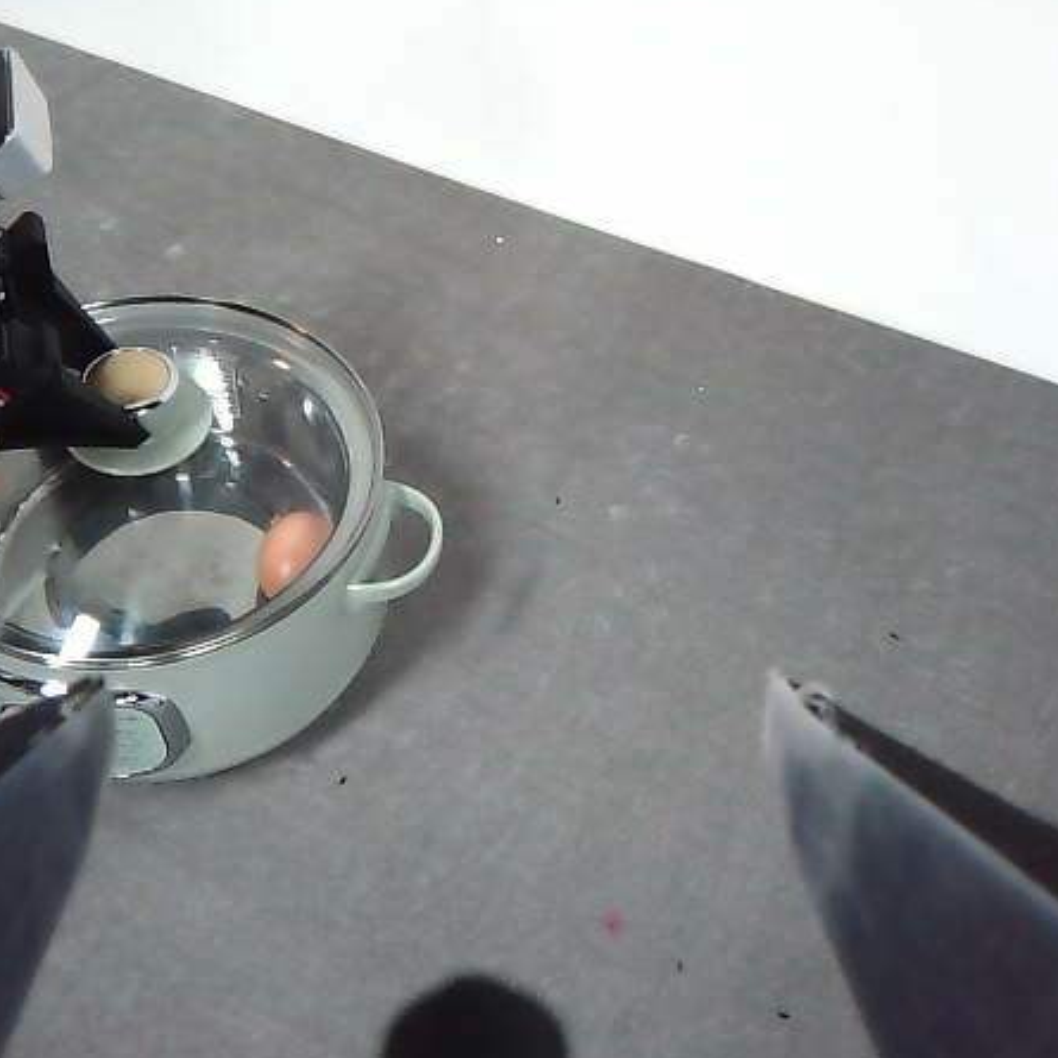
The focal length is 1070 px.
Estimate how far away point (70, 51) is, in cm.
101.0
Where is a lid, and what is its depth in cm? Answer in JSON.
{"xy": [53, 559], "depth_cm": 61.1}
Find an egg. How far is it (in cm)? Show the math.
Position in the image: (296, 538)
Opposite edges: (259, 576), (319, 515)
Size in the image = sqrt((319 - 259)**2 + (576 - 515)**2) = 86 px
Physical size ~ 4.6 cm
Distance = focal length * physical size / size in the image = 1070 * 4.6 / 86 = 57.2 cm
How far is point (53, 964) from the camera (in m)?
0.512
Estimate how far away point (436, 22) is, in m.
0.835
